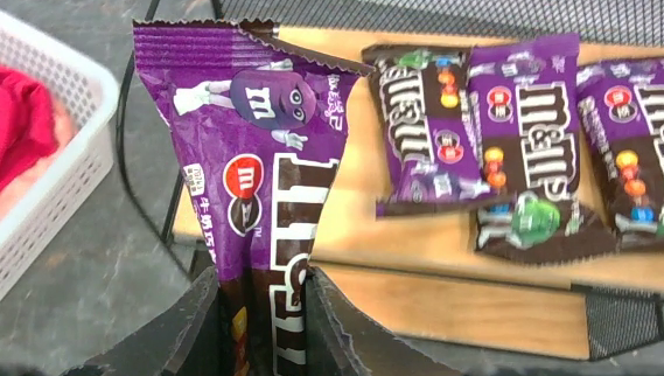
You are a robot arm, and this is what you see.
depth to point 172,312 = 10.0 cm
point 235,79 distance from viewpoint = 13.0 cm
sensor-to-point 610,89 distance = 28.8 cm
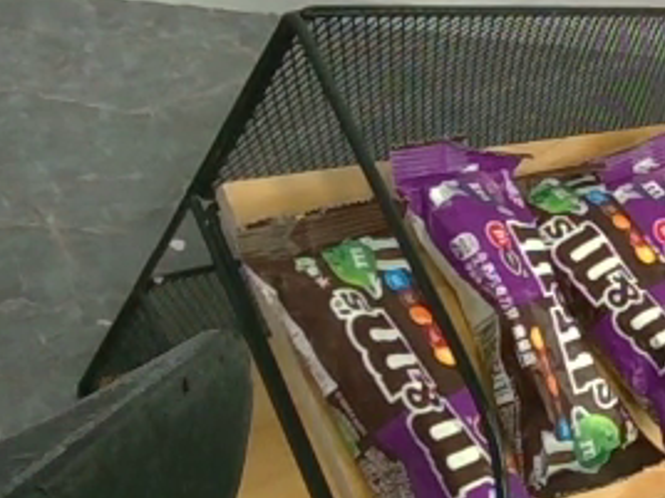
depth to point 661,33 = 38.8 cm
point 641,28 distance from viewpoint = 37.9 cm
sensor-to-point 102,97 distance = 56.5 cm
